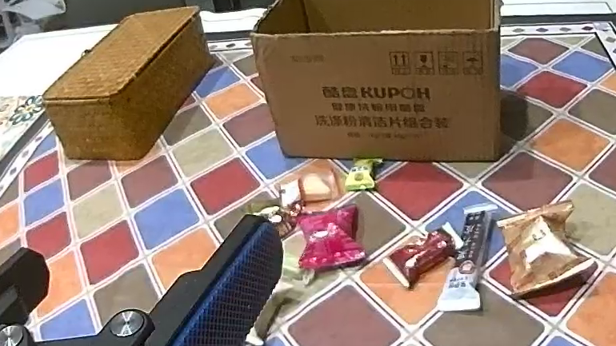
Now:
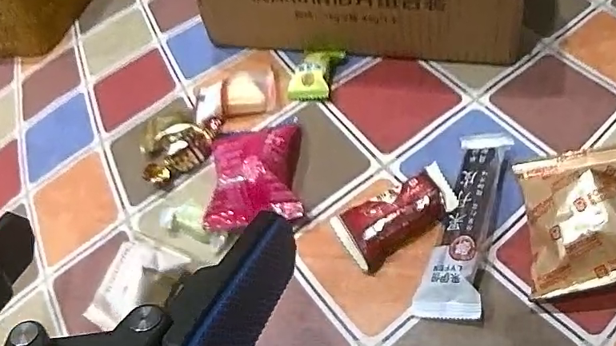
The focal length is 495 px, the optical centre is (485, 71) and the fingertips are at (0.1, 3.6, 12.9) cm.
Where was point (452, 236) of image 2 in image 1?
[460, 262]
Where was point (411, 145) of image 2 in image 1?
[431, 214]
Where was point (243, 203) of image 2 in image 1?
[326, 251]
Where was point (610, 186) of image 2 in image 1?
[558, 227]
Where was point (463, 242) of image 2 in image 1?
[467, 264]
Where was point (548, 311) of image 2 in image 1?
[522, 304]
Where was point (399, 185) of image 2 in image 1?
[426, 236]
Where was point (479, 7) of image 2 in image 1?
[470, 124]
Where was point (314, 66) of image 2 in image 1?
[363, 168]
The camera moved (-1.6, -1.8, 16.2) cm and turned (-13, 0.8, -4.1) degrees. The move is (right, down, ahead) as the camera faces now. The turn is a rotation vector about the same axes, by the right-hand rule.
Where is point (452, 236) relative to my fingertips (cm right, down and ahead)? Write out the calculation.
In image 1: (460, 262)
Lens distortion: too large to triangulate
Estimated depth ≈ 22.9 cm
Right of the camera ≈ -1.6 cm
Down from the camera ≈ 8.0 cm
Offset = (right, down, depth) - fingertips = (-1.6, 8.0, 22.9) - (0.1, 3.6, 12.9) = (-1.7, 4.4, 10.0) cm
If I closed now, would that point be between the fingertips? no
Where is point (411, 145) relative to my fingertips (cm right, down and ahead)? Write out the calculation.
In image 1: (431, 214)
Lens distortion: too large to triangulate
Estimated depth ≈ 28.9 cm
Right of the camera = (x - centre x) · depth / focal length = (411 - 485) · 28.9 / 495 = -4.3 cm
Down from the camera = (y - centre y) · depth / focal length = (145 - 71) · 28.9 / 495 = 4.3 cm
Offset = (right, down, depth) - fingertips = (-4.3, 4.3, 28.9) - (0.1, 3.6, 12.9) = (-4.4, 0.7, 16.0) cm
If I closed now, would that point be between the fingertips? no
